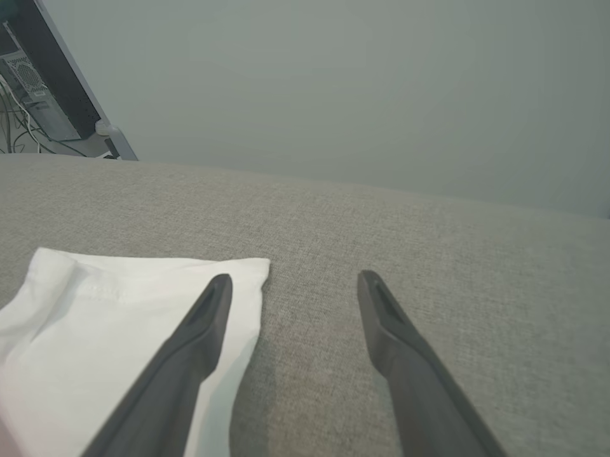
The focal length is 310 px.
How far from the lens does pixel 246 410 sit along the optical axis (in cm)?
11.9

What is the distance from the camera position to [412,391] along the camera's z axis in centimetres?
7.0

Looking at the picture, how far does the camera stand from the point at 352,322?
0.470 feet

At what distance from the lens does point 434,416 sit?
0.06 metres

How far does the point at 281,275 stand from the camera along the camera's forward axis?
17.4 centimetres

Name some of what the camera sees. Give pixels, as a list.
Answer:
- sleeve [94,305]

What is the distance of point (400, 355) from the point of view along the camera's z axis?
0.08 m

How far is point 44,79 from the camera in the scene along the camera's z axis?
913 mm
